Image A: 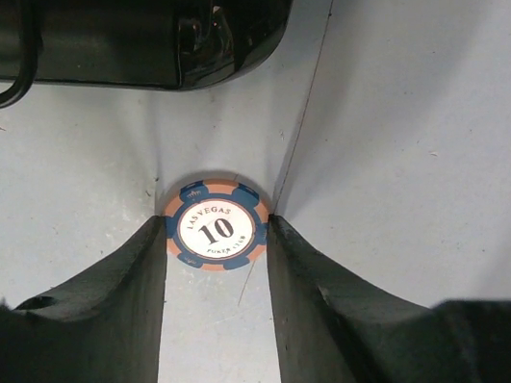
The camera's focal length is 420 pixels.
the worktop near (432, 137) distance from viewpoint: 13.7 centimetres
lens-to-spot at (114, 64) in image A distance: 9.6 centimetres
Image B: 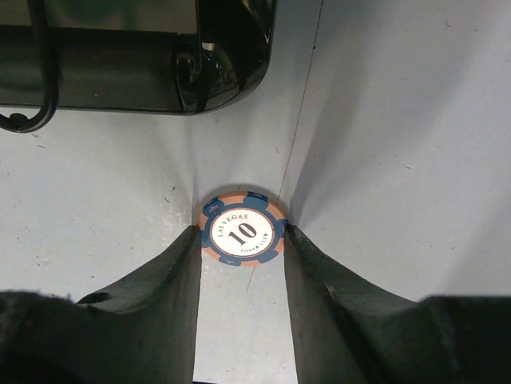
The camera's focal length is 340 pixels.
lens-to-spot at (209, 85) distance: 9.4 centimetres
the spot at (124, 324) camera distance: 4.8 centimetres
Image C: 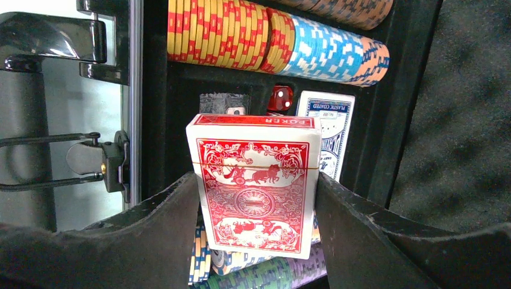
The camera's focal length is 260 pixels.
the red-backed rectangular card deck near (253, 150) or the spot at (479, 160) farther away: the spot at (479, 160)
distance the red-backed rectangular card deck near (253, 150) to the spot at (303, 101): 9.7 centimetres
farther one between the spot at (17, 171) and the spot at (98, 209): the spot at (98, 209)
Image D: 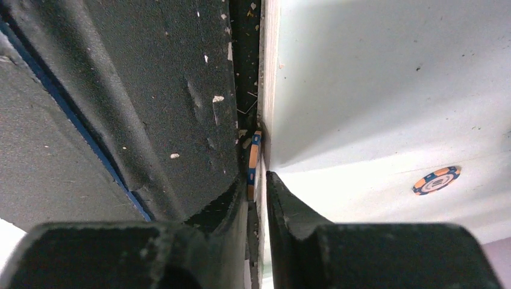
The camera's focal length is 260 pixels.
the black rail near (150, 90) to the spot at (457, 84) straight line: 15.1 centimetres
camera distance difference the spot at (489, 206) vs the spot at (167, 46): 25.5 centimetres
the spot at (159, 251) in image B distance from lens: 15.8 centimetres
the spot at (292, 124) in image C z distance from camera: 12.1 centimetres
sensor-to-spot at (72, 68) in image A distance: 9.5 centimetres
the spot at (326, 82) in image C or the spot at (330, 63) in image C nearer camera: the spot at (330, 63) in image C
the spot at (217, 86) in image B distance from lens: 9.5 centimetres
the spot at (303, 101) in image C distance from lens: 20.4 centimetres
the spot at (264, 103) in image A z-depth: 12.7 centimetres
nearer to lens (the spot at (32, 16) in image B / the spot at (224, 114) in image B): the spot at (32, 16) in image B
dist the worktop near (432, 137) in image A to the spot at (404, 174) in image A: 1.5 centimetres
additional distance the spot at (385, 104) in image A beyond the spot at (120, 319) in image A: 6.1 centimetres
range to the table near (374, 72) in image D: 11.6 centimetres
